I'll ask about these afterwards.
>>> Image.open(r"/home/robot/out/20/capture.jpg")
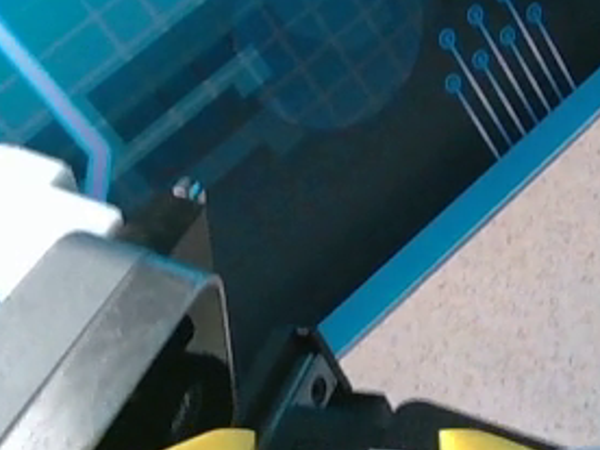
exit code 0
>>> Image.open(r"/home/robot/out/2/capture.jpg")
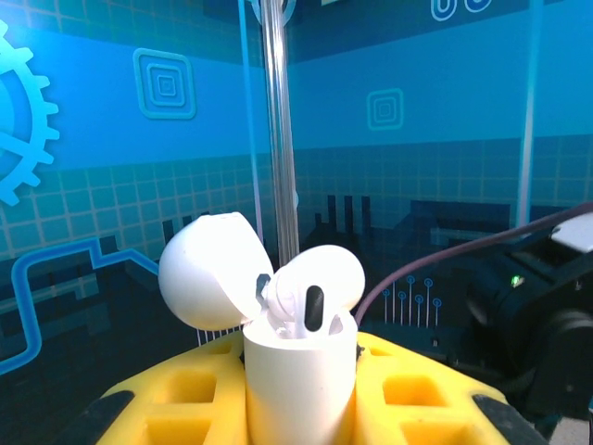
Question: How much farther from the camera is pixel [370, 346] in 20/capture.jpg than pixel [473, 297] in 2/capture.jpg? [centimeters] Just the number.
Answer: 49

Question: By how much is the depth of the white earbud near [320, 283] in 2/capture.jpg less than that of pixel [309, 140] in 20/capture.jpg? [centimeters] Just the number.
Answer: 69

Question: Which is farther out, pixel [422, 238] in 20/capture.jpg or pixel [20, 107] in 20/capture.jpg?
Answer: pixel [422, 238] in 20/capture.jpg

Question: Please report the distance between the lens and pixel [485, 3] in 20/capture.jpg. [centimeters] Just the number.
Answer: 79

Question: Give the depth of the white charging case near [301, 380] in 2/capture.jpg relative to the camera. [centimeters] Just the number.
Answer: 6

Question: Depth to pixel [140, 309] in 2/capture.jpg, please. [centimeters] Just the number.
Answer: 63

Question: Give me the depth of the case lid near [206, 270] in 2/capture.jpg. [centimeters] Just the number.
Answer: 6

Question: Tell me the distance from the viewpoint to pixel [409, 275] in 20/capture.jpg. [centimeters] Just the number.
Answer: 79

